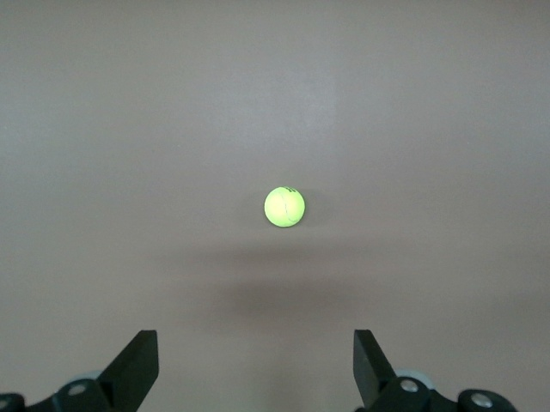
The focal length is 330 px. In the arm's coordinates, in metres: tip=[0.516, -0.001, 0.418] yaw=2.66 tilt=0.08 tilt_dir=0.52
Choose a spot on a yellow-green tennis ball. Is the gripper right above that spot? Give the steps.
Yellow-green tennis ball: at (285, 205)
Going straight down, the gripper lands at: (281, 212)
Offset right in the image ≈ 0.007 m
Offset up in the image ≈ 0.011 m
Image right, in the arm's axes = (cos(yaw), sin(yaw)) = (cos(2.66), sin(2.66)) = (-0.886, 0.463)
Image up, in the arm's axes = (-sin(yaw), cos(yaw)) = (-0.463, -0.886)
Move = offset right × image right + offset up × image up = 0.007 × (-0.886, 0.463) + 0.011 × (-0.463, -0.886) = (-0.011, -0.007) m
Goal = tip + move = (0.516, -0.001) + (-0.011, -0.007) = (0.505, -0.008) m
Length of the move = √((-0.011)² + (-0.007)²) = 0.013 m
Lined up (within 0.02 m)? 0.013 < 0.02, so yes
